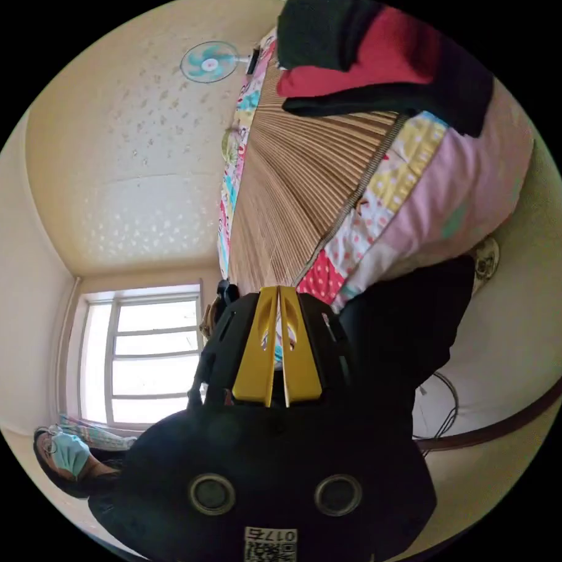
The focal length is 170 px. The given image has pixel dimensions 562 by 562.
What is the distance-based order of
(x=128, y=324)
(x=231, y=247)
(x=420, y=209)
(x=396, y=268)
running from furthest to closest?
1. (x=128, y=324)
2. (x=231, y=247)
3. (x=396, y=268)
4. (x=420, y=209)

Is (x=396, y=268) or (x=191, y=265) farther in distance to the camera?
(x=191, y=265)

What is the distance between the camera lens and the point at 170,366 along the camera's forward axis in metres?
1.775

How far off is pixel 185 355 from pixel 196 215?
177.1 centimetres

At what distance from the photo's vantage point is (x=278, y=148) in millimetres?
437

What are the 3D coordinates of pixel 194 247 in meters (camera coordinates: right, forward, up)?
(-1.197, 2.179, 0.473)

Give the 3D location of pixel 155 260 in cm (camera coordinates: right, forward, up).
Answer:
(-179.7, 206.8, 32.6)

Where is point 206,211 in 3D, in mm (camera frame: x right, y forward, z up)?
(-865, 1837, 833)

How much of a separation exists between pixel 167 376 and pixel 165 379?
4.9 cm

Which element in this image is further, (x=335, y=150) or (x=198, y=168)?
(x=198, y=168)

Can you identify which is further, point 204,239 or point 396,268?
point 204,239

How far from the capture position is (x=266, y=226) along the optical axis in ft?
1.825

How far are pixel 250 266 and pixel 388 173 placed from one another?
689 millimetres

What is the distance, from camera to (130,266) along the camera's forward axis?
1952 millimetres

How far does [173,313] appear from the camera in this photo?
221.5 centimetres

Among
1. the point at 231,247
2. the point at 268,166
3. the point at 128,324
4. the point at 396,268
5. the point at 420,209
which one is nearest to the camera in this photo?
the point at 420,209

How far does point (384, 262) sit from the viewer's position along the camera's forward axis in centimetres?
21.2

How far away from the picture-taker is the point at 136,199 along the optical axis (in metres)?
1.362

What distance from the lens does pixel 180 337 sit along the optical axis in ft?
6.676

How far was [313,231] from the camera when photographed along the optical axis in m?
0.310

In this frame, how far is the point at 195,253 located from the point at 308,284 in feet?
7.673

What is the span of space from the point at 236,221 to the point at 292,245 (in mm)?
799

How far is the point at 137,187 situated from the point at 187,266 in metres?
1.356
